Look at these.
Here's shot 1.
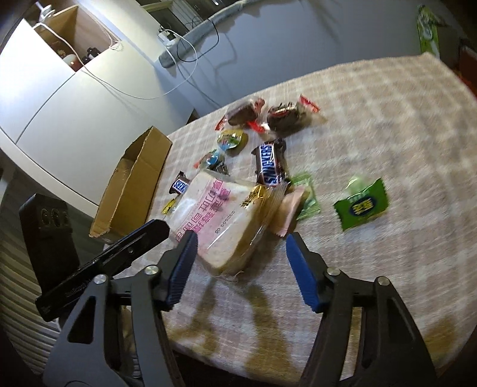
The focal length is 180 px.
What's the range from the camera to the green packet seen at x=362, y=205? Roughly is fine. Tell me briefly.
116 millimetres from the camera.
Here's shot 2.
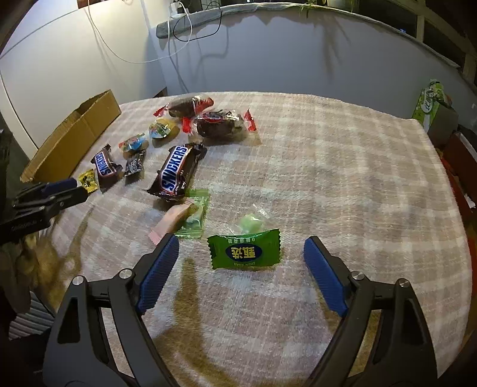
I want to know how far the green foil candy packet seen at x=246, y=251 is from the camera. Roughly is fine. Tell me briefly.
It's 113 millimetres away.
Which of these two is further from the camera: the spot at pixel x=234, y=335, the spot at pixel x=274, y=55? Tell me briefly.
The more distant is the spot at pixel x=274, y=55.
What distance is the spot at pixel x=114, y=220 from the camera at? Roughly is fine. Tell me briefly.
About 155 millimetres.
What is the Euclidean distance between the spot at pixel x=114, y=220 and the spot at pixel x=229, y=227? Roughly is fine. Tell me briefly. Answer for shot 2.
Approximately 122 millimetres.
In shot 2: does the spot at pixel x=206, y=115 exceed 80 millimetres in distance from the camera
Yes
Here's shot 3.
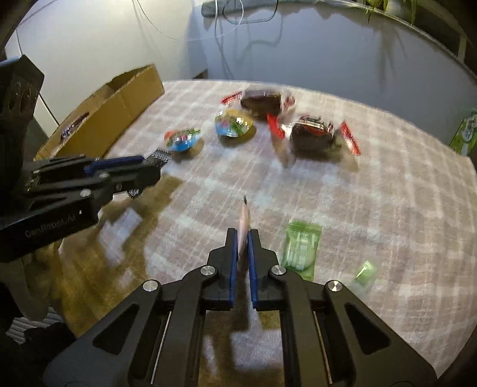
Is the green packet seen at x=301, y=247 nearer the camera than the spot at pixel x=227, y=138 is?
Yes
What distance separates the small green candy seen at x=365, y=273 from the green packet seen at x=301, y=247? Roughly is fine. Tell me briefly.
Estimated: 52 millimetres.
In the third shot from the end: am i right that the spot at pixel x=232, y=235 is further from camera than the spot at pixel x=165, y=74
No
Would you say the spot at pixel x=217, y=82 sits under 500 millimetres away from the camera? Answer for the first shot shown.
No
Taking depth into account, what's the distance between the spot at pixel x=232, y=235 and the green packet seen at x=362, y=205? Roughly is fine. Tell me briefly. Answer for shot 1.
About 107 millimetres apart.
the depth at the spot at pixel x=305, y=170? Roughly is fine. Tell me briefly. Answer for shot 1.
Estimated at 179 millimetres.
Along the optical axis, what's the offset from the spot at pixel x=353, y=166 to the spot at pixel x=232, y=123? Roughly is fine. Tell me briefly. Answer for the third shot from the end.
The spot at pixel x=232, y=123 is 118 millimetres farther back.
